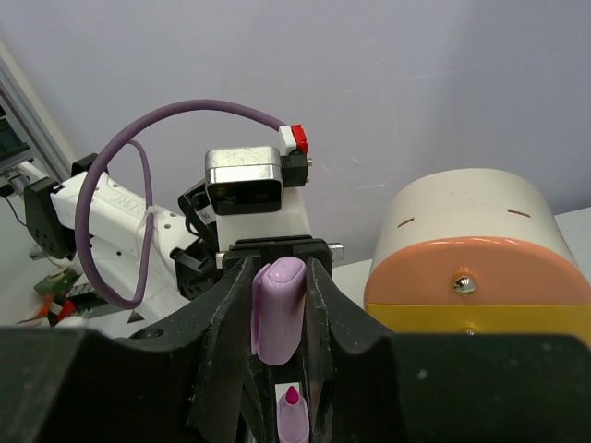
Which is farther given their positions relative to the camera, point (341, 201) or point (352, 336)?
point (341, 201)

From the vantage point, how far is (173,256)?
0.35 m

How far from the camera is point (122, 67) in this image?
62.8cm

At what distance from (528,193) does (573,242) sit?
0.33 meters

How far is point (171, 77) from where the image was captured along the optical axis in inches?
25.08

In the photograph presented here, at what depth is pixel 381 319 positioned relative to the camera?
1.384 ft

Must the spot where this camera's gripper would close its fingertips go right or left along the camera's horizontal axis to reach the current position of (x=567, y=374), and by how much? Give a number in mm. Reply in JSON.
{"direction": "right", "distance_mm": 30}

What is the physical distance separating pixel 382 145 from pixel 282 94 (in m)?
0.21

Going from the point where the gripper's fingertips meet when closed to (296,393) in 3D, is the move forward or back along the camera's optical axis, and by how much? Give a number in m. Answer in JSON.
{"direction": "forward", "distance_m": 0.033}

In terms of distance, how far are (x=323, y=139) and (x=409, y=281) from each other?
389mm

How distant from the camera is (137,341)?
0.07 metres

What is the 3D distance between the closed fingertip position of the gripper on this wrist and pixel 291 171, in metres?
0.07

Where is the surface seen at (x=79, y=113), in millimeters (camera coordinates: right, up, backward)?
(-405, 212, -671)

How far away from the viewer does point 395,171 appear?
72.0 centimetres

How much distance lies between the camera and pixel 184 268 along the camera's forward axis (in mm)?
344

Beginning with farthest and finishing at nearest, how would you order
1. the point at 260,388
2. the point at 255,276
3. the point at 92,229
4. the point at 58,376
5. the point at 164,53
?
the point at 164,53 > the point at 92,229 > the point at 260,388 > the point at 255,276 > the point at 58,376

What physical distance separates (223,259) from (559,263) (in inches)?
11.89

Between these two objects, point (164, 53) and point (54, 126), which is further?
point (54, 126)

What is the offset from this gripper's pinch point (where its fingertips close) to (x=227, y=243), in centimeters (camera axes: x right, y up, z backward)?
(-3.7, 0.6, -7.9)

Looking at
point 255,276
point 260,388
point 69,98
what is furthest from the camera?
point 69,98

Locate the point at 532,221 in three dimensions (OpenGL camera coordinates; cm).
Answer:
(23.7, 0.5, -35.8)

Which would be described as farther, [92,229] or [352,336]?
[92,229]

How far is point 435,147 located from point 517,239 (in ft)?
1.33

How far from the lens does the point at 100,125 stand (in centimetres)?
68.3

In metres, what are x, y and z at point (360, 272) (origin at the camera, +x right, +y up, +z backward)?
(0.133, -0.094, -0.744)

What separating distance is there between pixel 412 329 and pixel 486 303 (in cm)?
8.8

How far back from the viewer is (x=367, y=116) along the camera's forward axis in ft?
2.19
